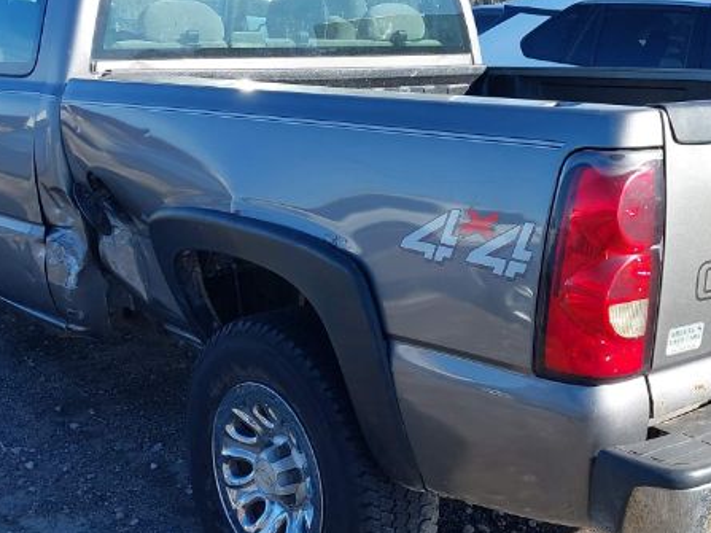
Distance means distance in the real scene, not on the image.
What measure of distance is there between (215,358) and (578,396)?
4.07 ft

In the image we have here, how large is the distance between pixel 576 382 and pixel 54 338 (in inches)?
156

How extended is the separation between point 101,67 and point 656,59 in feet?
14.7

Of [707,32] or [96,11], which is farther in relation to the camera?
[707,32]

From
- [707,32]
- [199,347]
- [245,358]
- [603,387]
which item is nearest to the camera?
[603,387]

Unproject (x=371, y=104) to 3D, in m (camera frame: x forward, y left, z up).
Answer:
(2.61, -0.04, 0.40)

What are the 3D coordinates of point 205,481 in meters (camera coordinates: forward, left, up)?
(3.28, 0.45, -0.65)

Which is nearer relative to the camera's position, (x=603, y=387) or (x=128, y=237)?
(x=603, y=387)

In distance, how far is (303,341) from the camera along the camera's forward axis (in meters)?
2.86

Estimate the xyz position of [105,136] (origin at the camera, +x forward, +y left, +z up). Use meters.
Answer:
(3.50, 0.80, 0.42)

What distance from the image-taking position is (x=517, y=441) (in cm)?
232

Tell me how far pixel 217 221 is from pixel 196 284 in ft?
1.61

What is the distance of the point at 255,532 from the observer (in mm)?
3101

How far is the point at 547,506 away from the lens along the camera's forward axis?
2.36m

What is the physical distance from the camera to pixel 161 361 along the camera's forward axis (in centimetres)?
526

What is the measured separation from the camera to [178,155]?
317 centimetres

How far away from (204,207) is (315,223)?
498mm

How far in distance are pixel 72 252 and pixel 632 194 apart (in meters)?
2.34

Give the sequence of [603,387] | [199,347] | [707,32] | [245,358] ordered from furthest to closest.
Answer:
[707,32] > [199,347] > [245,358] > [603,387]

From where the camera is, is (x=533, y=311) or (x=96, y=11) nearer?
(x=533, y=311)

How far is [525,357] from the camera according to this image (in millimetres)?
2259

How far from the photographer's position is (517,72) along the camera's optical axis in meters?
4.67

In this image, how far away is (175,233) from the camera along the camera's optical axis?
10.5ft
